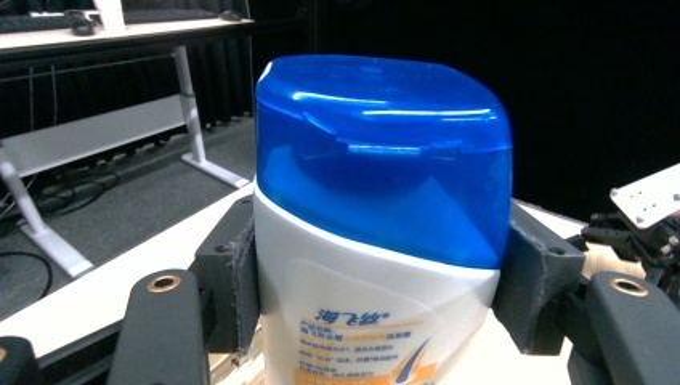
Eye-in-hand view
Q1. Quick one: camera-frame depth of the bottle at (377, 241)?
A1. approx. 6.3 cm

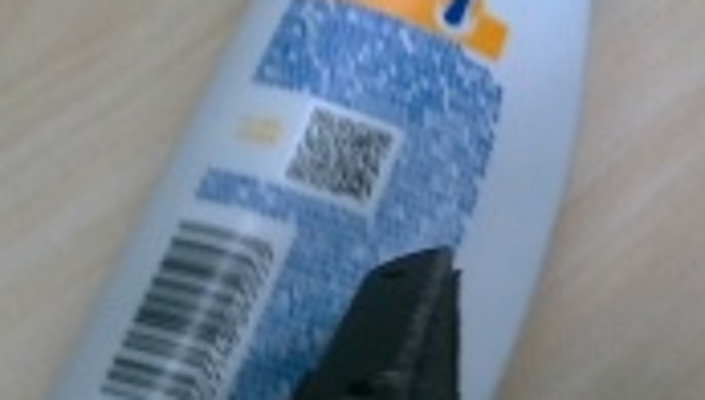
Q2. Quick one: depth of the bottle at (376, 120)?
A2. approx. 13.8 cm

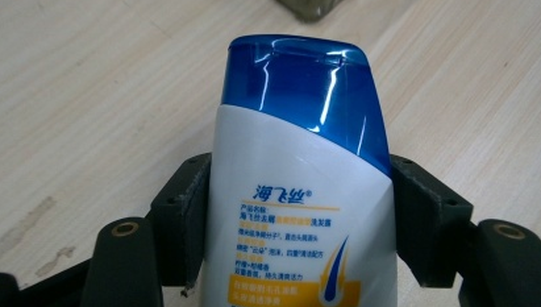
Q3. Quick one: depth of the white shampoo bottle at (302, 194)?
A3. approx. 6.3 cm

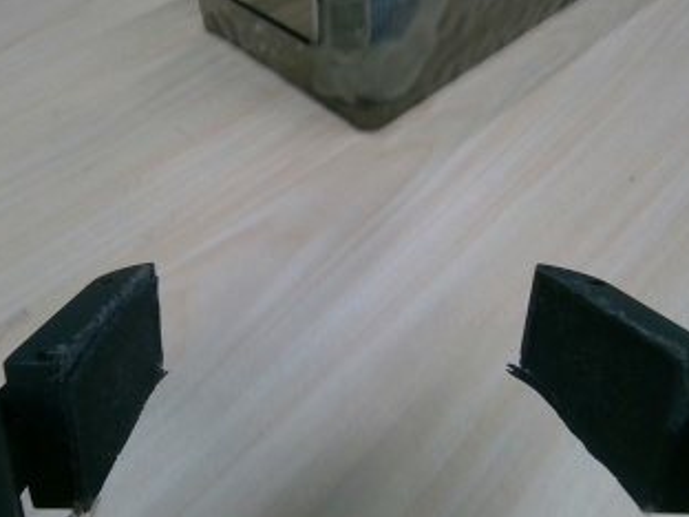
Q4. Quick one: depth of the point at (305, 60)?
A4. approx. 23.5 cm

